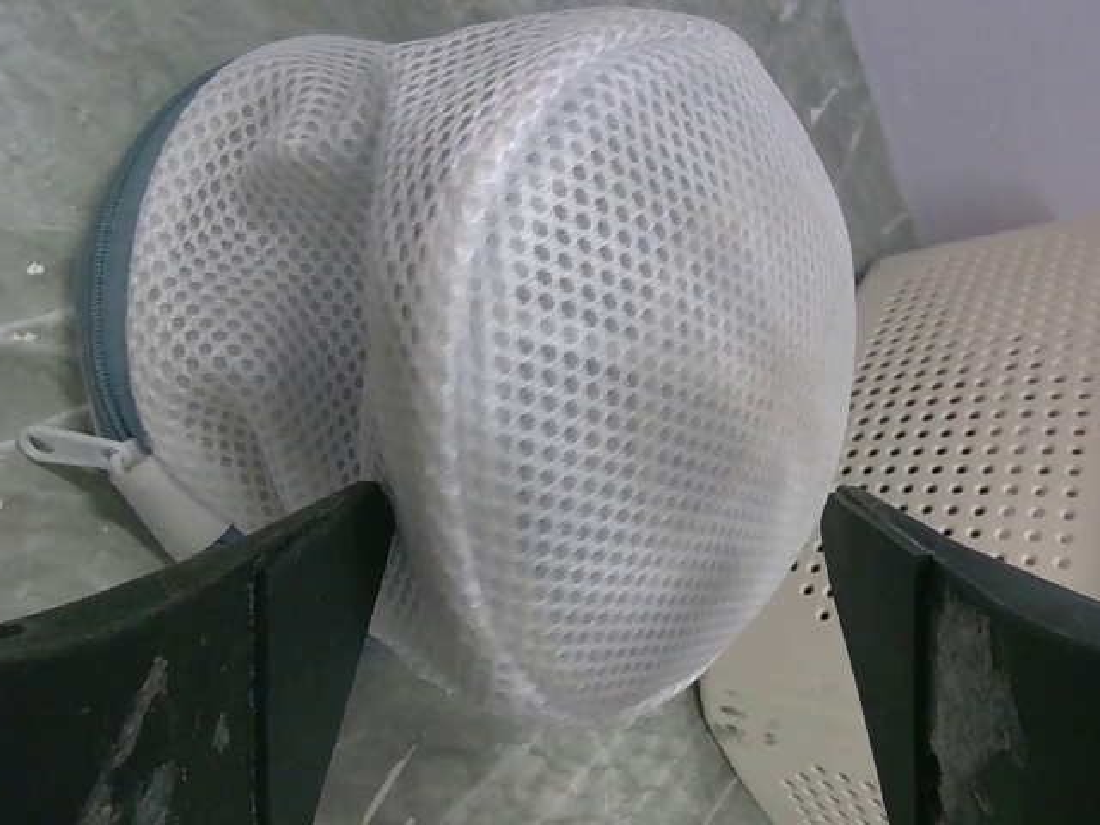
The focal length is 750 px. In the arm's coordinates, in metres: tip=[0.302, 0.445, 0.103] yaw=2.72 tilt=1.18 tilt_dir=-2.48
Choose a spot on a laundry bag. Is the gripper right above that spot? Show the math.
Laundry bag: at (578, 310)
Going straight down, the gripper lands at: (603, 502)
Offset right in the image ≈ -0.025 m
Offset up in the image ≈ 0.033 m
Image right, in the arm's axes = (cos(yaw), sin(yaw)) = (cos(2.72), sin(2.72)) = (-0.912, 0.409)
Image up, in the arm's axes = (-sin(yaw), cos(yaw)) = (-0.409, -0.912)
Move = offset right · image right + offset up · image up = -0.025 · (-0.912, 0.409) + 0.033 · (-0.409, -0.912) = (0.009, -0.040) m
New position = tip + move = (0.302, 0.445) + (0.009, -0.040) = (0.311, 0.405) m
Length of the move = √(0.009² + (-0.040)²) = 0.041 m
Lined up (within 0.02 m)? 0.041 ≥ 0.02, so no
